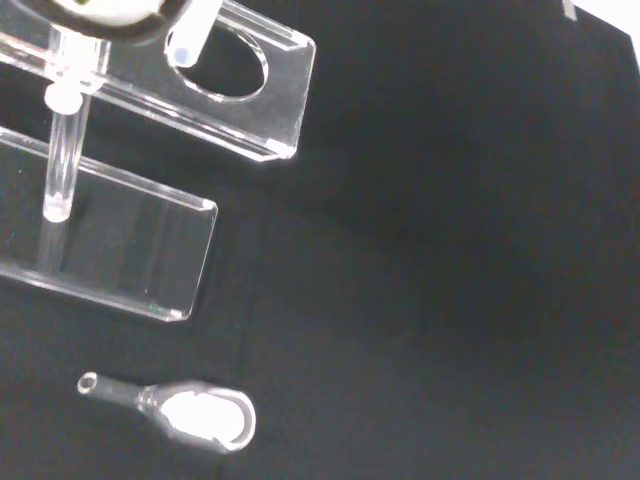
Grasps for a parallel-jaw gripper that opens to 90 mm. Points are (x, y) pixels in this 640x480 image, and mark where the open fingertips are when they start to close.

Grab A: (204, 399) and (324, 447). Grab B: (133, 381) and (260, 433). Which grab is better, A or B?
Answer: B

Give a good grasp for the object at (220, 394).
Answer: [[135, 377], [259, 438]]

